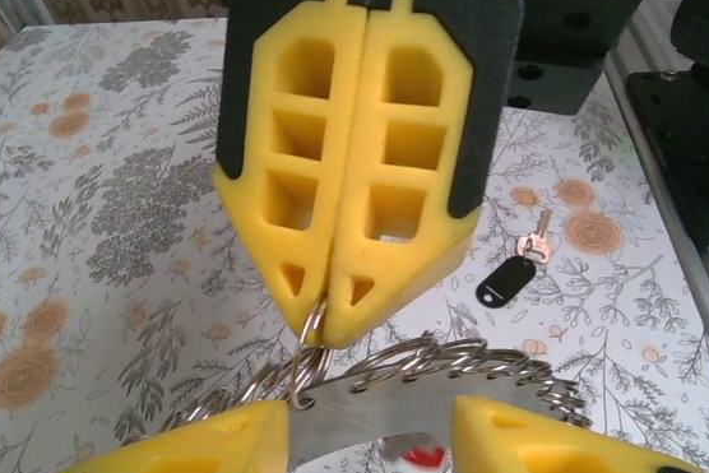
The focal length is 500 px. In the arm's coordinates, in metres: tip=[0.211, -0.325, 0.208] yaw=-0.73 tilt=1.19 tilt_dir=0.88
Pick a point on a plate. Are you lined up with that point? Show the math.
Plate: at (367, 429)
Going straight down, the gripper lands: below the picture
Error right in the picture ≈ -0.003 m
Error up in the picture ≈ 0.007 m
Picture right, in the arm's axes = (cos(yaw), sin(yaw)) = (cos(-0.73), sin(-0.73)) = (0.745, -0.667)
Picture up, in the arm's axes = (-sin(yaw), cos(yaw)) = (0.667, 0.745)
Move = error right × picture right + error up × picture up = -0.003 × (0.745, -0.667) + 0.007 × (0.667, 0.745) = (0.002, 0.007) m
New position = tip + move = (0.211, -0.325) + (0.002, 0.007) = (0.213, -0.318) m
Length of the move = √(0.002² + 0.007²) = 0.007 m
Lined up (within 0.02 m)? 0.007 < 0.02, so yes
